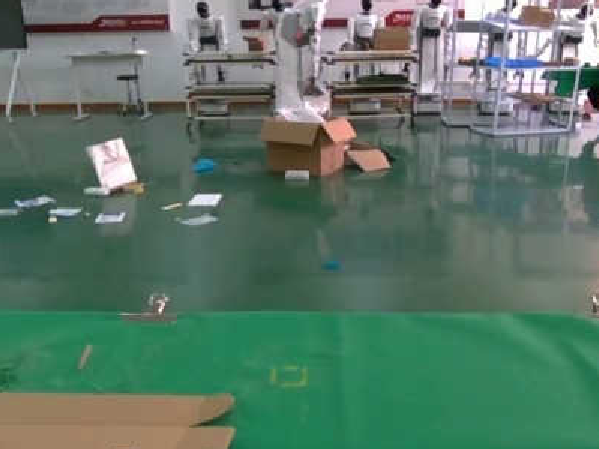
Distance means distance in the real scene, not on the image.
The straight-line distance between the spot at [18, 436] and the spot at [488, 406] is 0.43 meters.
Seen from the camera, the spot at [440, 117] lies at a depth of 6.77 meters.
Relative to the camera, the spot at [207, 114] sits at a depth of 6.82 meters.
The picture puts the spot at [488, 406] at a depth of 0.58 meters.
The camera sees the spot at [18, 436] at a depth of 0.52 meters.
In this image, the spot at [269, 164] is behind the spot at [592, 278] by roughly 1.38 meters.
